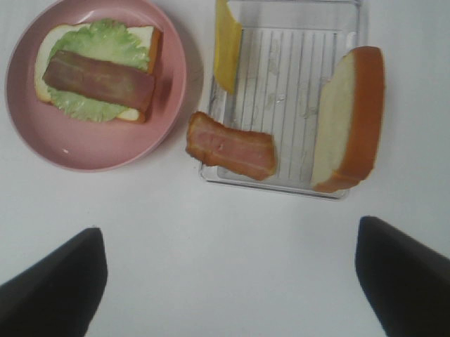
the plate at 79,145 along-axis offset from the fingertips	27.7 cm
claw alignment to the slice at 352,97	8.4 cm right, 2.7 cm up
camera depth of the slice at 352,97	22.5 cm
